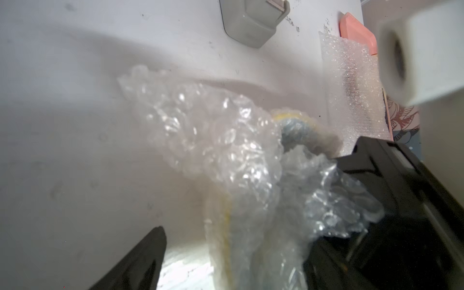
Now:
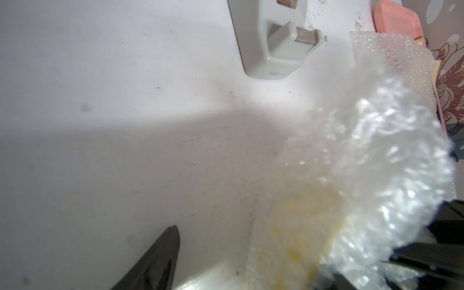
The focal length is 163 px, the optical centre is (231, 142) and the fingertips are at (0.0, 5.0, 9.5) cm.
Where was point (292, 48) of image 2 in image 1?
[264, 10]
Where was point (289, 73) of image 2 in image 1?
[263, 41]
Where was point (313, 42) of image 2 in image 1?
[282, 9]
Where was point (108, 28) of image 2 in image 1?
out of view
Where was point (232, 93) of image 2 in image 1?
[211, 44]
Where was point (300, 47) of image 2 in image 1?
[271, 11]
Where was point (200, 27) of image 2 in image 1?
out of view
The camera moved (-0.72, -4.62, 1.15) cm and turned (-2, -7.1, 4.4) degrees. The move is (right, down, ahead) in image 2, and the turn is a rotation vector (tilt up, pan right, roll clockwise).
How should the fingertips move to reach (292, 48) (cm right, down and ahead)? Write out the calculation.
Match in image 1: (264, 10)
Lens distortion: small
With the camera's turn undone = (264, 10) rotated by (2, 7.1, -4.4) degrees = (276, -7)
Parallax in y = -7 - 48 = -55 px
Pixels from centre = -7 - 142 = -149 px
Depth = (focal length * move down - pixels from centre * move ahead) / parallax = (163 * (-4.62) - (-149) * 1.15) / (-55) = (-753.06 - (-171.35)) / (-55) = -581.71 / (-55) = 10.6 cm
Right of the camera ~ 4.0 cm
Down from the camera ~ -5.7 cm
Offset = (right, down, depth) - fingertips = (4.0, -5.7, 10.6) - (0.0, 5.0, 9.5) = (4.0, -10.7, 1.1) cm
Between the fingers? no
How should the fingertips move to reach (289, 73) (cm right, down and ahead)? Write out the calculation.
Match in image 1: (263, 41)
Lens distortion: small
With the camera's turn undone = (263, 41) rotated by (2, 7.1, -4.4) degrees = (277, 27)
Parallax in y = 27 - 73 = -46 px
Pixels from centre = 27 - 142 = -115 px
Depth = (focal length * move down - pixels from centre * move ahead) / parallax = (163 * (-4.62) - (-115) * 1.15) / (-46) = (-753.06 - (-132.25)) / (-46) = -620.81 / (-46) = 13.5 cm
Right of the camera ~ 4.8 cm
Down from the camera ~ -5.4 cm
Offset = (right, down, depth) - fingertips = (4.8, -5.4, 13.5) - (0.0, 5.0, 9.5) = (4.8, -10.4, 4.0) cm
Between the fingers? no
